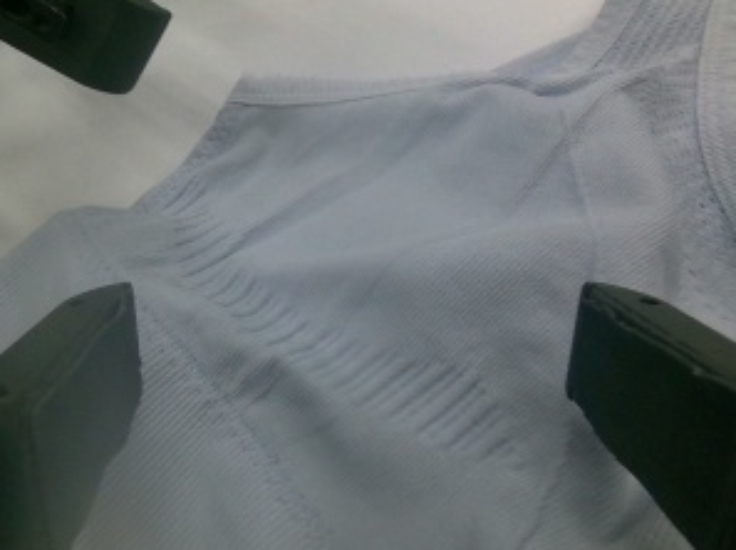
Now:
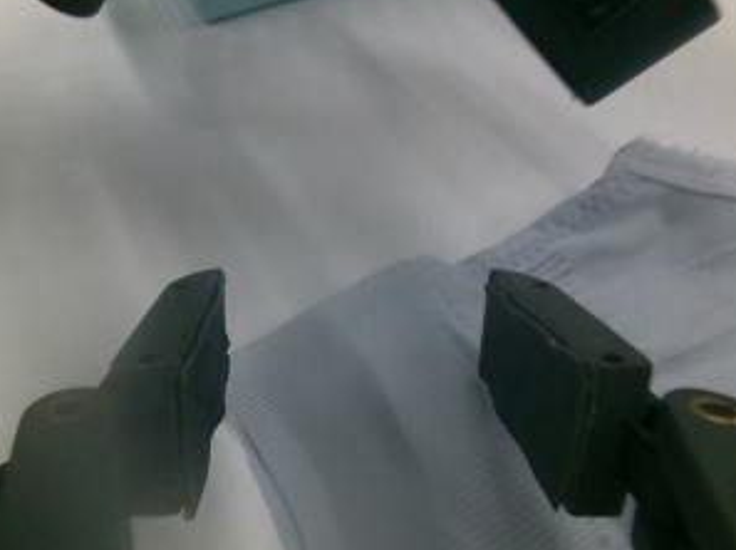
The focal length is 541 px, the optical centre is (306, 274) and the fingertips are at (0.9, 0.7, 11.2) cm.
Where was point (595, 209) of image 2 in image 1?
[219, 138]
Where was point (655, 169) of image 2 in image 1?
[252, 96]
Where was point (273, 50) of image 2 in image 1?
out of view
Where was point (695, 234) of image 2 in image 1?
[289, 138]
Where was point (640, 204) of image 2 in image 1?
[247, 125]
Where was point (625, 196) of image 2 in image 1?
[235, 122]
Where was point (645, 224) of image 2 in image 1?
[255, 139]
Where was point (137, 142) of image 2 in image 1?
out of view
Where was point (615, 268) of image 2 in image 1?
[239, 178]
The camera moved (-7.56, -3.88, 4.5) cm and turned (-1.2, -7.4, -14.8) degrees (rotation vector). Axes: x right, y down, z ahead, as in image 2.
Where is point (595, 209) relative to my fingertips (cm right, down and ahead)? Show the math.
Match in image 1: (219, 138)
Lens distortion: small
Without the rotation = (219, 138) rotated by (1.2, 7.4, 14.8) degrees = (327, 118)
Shift in x = 327 − 595 = -268 px
Pixels from centre = 327 − 306 = 21 px
Depth = (focal length × move right − pixels from centre × move ahead) / shift = (541 × (-7.56) − 21 × 4.5) / (-268) = (-4089.96 − 94.5) / (-268) = -4184.46 / (-268) = 15.6 cm
Right of the camera = (x − centre x) × depth / focal length = (595 − 306) × 15.6 / 541 = 8.3 cm
Down from the camera = (y − centre y) × depth / focal length = (209 − 274) × 15.6 / 541 = -1.9 cm
Offset = (right, down, depth) − fingertips = (8.3, -1.9, 15.6) − (0.9, 0.7, 11.2) = (7.4, -2.6, 4.4) cm
If I closed now, would that point be between the fingertips? no
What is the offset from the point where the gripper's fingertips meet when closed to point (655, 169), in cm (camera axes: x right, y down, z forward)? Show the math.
Match in image 1: (252, 96)
Lens distortion: small
Without the rotation = (252, 96) rotated by (1.2, 7.4, 14.8) degrees = (370, 84)
Shift in x = 370 − 655 = -285 px
Pixels from centre = 370 − 306 = 64 px
Depth = (focal length × move right − pixels from centre × move ahead) / shift = (541 × (-7.56) − 64 × 4.5) / (-285) = (-4089.96 − 288) / (-285) = -4377.96 / (-285) = 15.4 cm
Right of the camera = (x − centre x) × depth / focal length = (655 − 306) × 15.4 / 541 = 9.9 cm
Down from the camera = (y − centre y) × depth / focal length = (169 − 274) × 15.4 / 541 = -3.0 cm
Offset = (right, down, depth) − fingertips = (9.9, -3.0, 15.4) − (0.9, 0.7, 11.2) = (9.0, -3.7, 4.2) cm
If I closed now, would that point be between the fingertips? no
